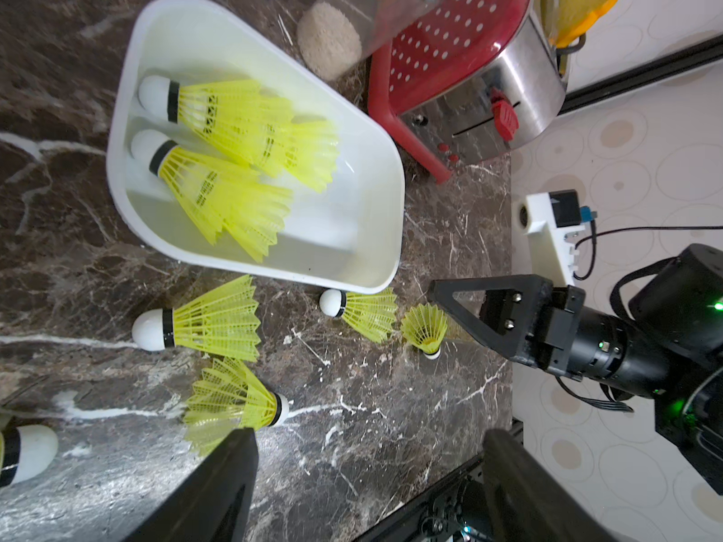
Please determine how far apart the red toaster at x=468, y=94 and the spot at pixel x=518, y=41 are. In cm, please. Use a full sentence.
The segment joining the red toaster at x=468, y=94 and the spot at pixel x=518, y=41 has a length of 5.9cm.
How far into the scene is the red toaster at x=468, y=94, counting from the camera, in cm? Use a full sentence.
The estimated depth of the red toaster at x=468, y=94 from the camera is 32.9cm.
So which is further, the spot at pixel x=242, y=482 or the spot at pixel x=575, y=485? Use a full sentence.
Comparing the spot at pixel x=575, y=485 and the spot at pixel x=242, y=482, the more distant object is the spot at pixel x=575, y=485.
Would you say the spot at pixel x=234, y=395 or the spot at pixel x=470, y=400 is farther from the camera? Use a full sentence.
From the camera's viewpoint, the farther of the spot at pixel x=234, y=395 and the spot at pixel x=470, y=400 is the spot at pixel x=470, y=400.
what is distance between the spot at pixel x=578, y=175 and the spot at pixel x=242, y=482
In cm, please. Use a full sentence.
The direct distance between the spot at pixel x=578, y=175 and the spot at pixel x=242, y=482 works out to 88.0cm.
depth of the spot at pixel x=518, y=41
In cm, please. Use a full sentence.
Along the camera's viewing axis, the spot at pixel x=518, y=41 is 29.1cm out.
Say the depth of the spot at pixel x=440, y=198. In cm, please. Answer in a sentence.
The distance between the camera and the spot at pixel x=440, y=198 comes out to 51.6cm.
